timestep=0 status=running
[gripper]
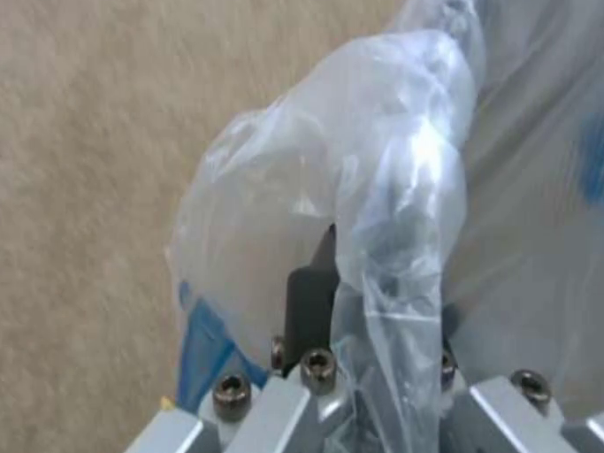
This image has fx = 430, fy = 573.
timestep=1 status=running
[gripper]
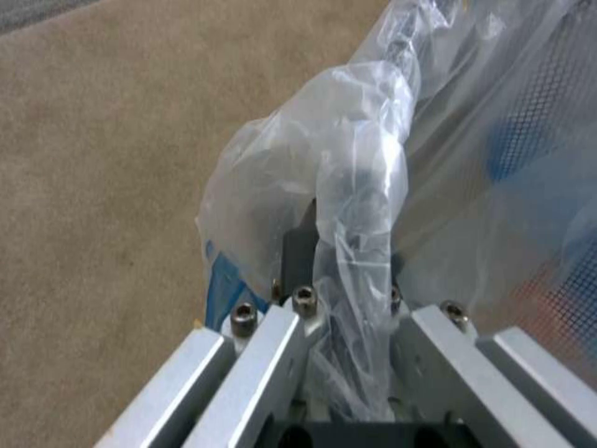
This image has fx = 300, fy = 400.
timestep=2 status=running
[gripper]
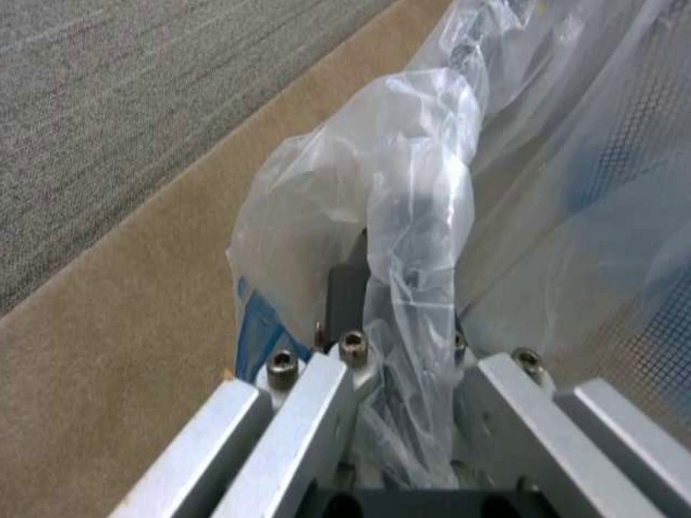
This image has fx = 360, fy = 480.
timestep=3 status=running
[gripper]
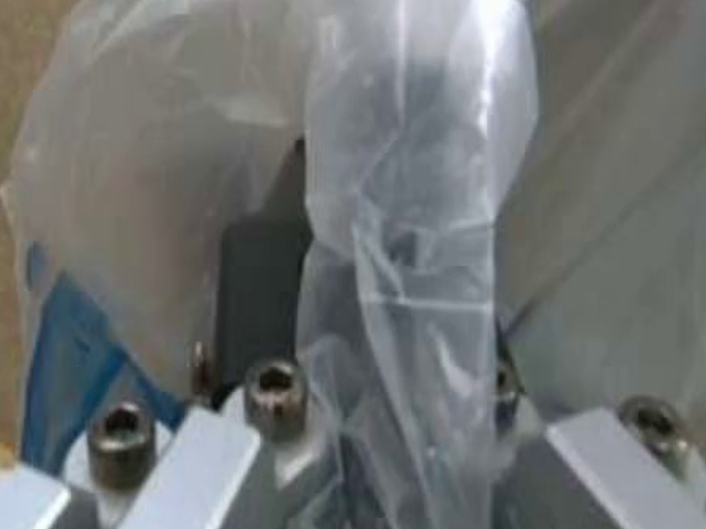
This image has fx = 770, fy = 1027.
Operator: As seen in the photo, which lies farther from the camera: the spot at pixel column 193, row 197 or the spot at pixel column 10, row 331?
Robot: The spot at pixel column 10, row 331
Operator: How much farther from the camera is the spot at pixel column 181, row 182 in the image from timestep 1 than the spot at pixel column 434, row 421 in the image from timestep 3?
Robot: 42.5 centimetres
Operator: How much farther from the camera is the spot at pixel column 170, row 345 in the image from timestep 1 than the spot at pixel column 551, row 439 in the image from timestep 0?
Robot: 35.7 centimetres
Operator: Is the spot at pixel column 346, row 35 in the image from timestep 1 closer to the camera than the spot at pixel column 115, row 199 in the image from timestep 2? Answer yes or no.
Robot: No
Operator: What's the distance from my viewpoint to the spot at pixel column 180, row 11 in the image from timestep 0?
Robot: 45.6 centimetres
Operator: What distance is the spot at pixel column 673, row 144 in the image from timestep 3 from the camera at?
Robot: 21.8 centimetres
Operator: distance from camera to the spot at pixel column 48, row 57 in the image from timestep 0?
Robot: 43.3 centimetres
